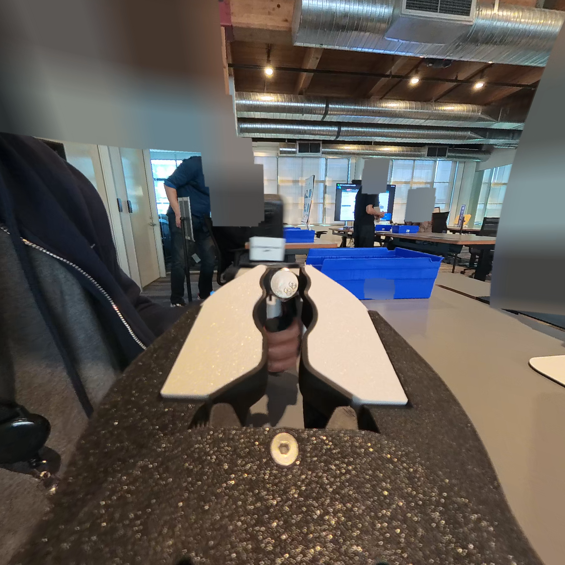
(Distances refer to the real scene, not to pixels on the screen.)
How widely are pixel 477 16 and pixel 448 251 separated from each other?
2154 millimetres

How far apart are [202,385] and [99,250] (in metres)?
0.335

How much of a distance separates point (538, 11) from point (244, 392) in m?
4.214

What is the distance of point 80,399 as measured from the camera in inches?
8.84

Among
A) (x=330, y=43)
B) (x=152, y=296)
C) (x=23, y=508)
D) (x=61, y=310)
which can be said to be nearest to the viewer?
(x=23, y=508)

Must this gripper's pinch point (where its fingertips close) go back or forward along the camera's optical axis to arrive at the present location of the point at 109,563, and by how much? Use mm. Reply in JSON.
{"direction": "back", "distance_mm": 108}

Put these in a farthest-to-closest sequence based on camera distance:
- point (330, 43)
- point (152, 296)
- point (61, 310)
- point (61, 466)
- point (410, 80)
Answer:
point (410, 80) → point (152, 296) → point (330, 43) → point (61, 310) → point (61, 466)

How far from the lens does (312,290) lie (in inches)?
4.15

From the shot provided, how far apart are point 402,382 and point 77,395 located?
28.7 centimetres

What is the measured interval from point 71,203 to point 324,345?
342 mm

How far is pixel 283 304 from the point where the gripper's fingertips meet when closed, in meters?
0.101

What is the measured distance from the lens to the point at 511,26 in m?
2.244

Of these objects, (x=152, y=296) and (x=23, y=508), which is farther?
(x=152, y=296)

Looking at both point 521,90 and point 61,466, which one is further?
point 521,90

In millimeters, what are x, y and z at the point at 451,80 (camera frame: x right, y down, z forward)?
(2695, -3215, 3772)

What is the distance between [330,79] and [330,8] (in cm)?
249.4

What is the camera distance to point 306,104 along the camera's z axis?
13.808 ft

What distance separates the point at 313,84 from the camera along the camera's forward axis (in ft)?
14.172

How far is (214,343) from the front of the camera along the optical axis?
0.258 feet

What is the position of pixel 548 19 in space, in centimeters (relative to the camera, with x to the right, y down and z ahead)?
(255.4, -252.0, 227.4)

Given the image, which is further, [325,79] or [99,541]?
[325,79]

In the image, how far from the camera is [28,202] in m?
0.222

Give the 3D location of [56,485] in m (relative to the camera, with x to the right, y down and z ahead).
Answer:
(-0.170, 0.153, 0.178)

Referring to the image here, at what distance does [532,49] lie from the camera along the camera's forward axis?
2.433 meters

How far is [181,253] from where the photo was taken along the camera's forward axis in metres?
2.158

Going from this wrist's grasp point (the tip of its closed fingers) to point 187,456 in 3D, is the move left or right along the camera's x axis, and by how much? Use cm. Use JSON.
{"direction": "left", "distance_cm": 2.0}

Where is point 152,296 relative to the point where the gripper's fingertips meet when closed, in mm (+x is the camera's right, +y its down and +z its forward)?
(-1674, 192, 2901)
